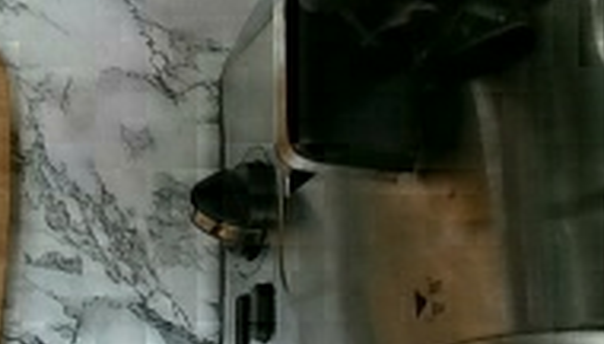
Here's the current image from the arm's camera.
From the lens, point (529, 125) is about 18.2 cm away.
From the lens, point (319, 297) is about 23.5 cm away.
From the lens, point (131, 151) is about 33.0 cm away.
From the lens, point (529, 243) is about 17.7 cm away.
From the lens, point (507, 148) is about 18.4 cm away.
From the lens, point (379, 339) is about 20.6 cm away.
